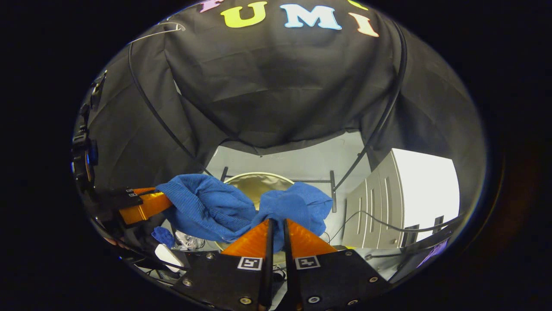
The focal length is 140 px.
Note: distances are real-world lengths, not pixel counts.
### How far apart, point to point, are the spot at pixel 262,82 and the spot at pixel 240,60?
21.7 centimeters.

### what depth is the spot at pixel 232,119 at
90.5 centimeters.

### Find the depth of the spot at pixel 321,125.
95.8 centimeters.

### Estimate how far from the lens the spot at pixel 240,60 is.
57.9 centimeters.

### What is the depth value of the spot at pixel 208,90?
72.2 centimeters.

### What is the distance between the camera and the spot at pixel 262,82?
70.2 centimeters.

